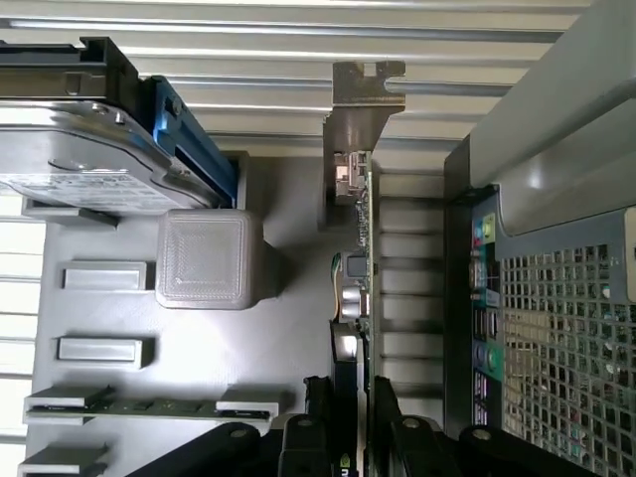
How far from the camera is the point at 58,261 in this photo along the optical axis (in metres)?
0.25

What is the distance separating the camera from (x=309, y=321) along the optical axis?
0.25m

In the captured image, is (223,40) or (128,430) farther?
(223,40)

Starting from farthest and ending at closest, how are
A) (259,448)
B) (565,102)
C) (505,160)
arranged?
(505,160) > (565,102) > (259,448)

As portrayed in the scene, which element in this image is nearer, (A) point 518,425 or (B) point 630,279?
(B) point 630,279

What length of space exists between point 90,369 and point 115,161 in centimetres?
16.1

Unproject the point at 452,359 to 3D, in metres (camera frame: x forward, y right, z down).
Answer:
(0.231, 0.080, 0.069)

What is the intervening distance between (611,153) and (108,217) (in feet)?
0.84

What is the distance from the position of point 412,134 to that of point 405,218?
0.06 m

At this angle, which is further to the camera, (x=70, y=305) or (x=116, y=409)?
(x=70, y=305)

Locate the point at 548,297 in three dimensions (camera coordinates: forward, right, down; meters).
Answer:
(0.153, 0.091, 0.022)

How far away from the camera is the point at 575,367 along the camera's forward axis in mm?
135

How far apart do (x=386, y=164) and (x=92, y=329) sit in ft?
0.71

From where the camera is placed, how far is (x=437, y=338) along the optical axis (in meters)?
0.25

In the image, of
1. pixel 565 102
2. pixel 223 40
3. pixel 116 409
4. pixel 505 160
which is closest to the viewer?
pixel 565 102

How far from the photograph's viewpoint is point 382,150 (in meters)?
0.26

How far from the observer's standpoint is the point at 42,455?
0.751ft

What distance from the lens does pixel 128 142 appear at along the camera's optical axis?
126mm

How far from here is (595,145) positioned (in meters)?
0.12

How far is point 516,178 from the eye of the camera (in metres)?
0.19

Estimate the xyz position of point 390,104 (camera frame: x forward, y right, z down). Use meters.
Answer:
(0.114, 0.021, -0.040)

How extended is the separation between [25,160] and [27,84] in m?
0.04

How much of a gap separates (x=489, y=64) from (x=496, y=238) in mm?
139
